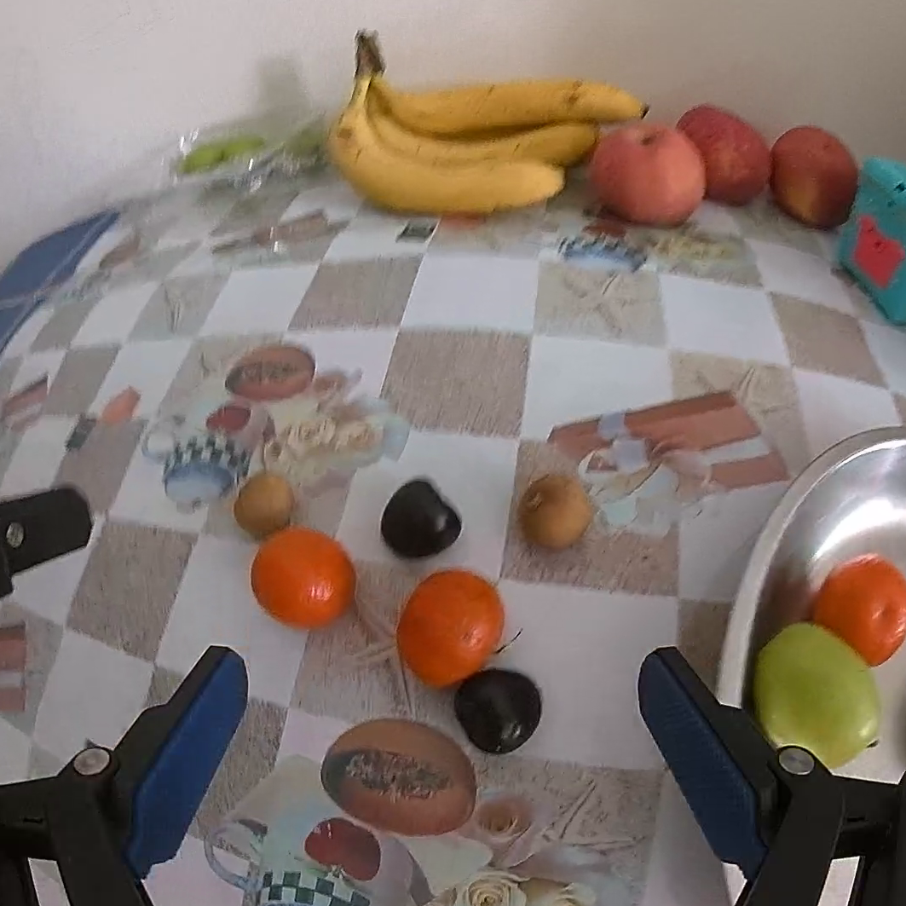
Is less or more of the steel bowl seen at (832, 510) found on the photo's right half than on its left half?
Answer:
more
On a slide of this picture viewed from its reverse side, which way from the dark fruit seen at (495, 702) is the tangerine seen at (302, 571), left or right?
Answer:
right
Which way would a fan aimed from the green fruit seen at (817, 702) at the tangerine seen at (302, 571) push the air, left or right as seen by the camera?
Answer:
left
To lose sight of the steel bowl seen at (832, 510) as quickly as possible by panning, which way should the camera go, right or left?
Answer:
left
